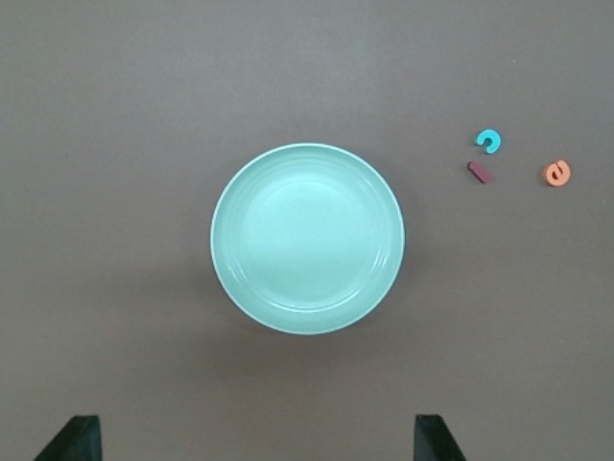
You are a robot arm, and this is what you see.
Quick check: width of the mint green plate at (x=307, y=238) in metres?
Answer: I'd say 0.196m.
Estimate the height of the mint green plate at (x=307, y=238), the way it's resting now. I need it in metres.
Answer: It's 0.022m tall.
